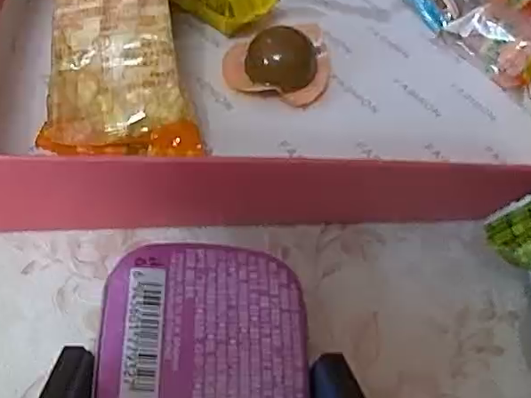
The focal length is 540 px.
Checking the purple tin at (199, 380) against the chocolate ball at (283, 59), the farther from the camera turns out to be the chocolate ball.
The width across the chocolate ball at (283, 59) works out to 25 mm.
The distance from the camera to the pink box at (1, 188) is 131 mm.
